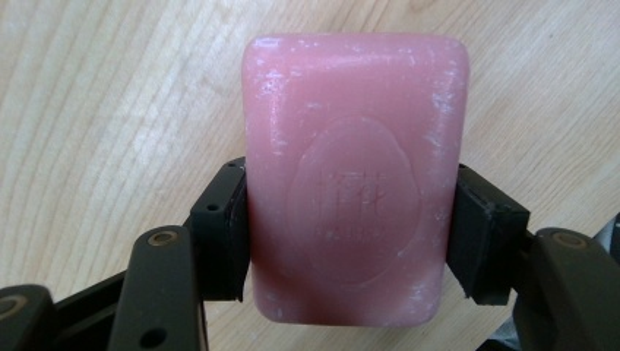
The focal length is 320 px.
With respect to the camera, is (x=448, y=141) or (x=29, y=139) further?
(x=29, y=139)

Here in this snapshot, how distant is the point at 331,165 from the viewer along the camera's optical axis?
0.217 feet

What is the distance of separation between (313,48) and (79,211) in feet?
0.42

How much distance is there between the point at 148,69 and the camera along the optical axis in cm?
11.6

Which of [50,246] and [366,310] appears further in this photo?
[50,246]

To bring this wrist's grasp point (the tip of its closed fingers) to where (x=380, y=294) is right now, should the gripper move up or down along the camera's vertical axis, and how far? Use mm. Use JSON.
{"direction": "down", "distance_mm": 26}

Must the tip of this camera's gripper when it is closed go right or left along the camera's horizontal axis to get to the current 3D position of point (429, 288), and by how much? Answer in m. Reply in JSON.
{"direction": "right", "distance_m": 0.019}

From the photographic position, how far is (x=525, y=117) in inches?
4.91

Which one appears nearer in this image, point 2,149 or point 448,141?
point 448,141

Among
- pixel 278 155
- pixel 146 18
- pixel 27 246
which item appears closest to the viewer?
pixel 278 155

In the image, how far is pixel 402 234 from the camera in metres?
0.07

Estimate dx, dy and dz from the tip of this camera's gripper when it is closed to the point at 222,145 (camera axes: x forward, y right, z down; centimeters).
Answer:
(1.4, -4.4, -1.4)

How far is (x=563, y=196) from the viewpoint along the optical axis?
5.33 inches

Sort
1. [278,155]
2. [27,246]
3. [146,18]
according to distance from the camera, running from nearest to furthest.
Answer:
[278,155]
[146,18]
[27,246]

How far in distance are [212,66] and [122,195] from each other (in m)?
0.07

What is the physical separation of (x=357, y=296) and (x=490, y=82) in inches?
3.84

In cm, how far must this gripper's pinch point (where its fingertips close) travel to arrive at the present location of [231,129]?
4.7

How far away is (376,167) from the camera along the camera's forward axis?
6.7 cm

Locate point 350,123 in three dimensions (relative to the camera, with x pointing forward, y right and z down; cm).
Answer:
(6.4, 0.8, -1.1)

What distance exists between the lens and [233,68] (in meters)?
0.12

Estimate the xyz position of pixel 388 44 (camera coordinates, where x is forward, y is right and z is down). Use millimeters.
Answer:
(62, 15, -26)

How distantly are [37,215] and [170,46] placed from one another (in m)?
0.09

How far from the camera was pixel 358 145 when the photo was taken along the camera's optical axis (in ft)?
0.21

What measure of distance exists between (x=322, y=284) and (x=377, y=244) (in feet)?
0.05

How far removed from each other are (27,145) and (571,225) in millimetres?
231

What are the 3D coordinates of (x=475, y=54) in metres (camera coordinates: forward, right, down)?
(0.117, 0.062, -0.045)

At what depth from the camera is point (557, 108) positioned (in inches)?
4.87
